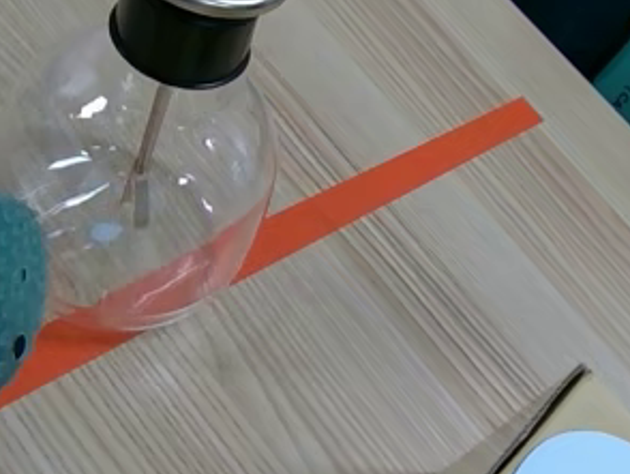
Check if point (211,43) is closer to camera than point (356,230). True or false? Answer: true
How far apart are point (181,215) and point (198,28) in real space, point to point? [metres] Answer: I'd say 0.069 m.
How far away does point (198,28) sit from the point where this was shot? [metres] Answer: About 0.228 m.
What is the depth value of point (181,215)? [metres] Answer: The depth is 0.276 m.
